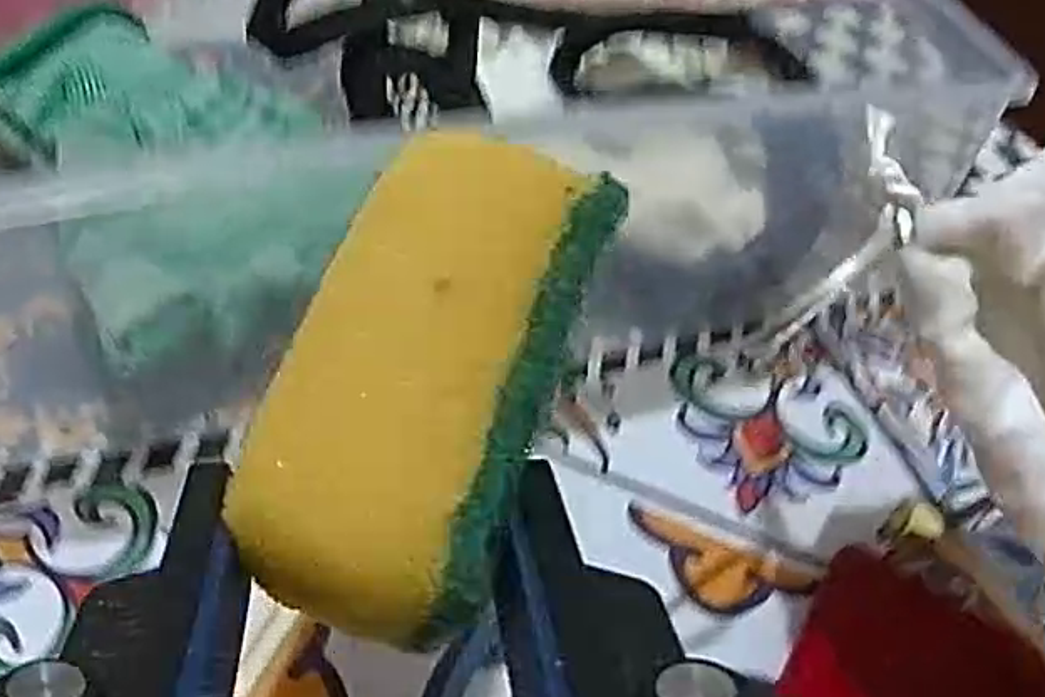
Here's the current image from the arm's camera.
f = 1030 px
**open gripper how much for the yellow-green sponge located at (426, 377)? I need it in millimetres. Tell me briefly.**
Just about 30 mm.

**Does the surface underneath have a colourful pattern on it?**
Yes, colourful swirls and motifs.

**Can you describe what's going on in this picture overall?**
A gripper with dark jaws is holding a yellow and green sponge above a white surface decorated with colourful motifs. Behind it is a clear plastic container with green and other items in it. Something red sits at the lower right, and a crumpled whitish material is along the right side.

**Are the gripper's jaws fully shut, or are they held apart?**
Held apart, around an object.

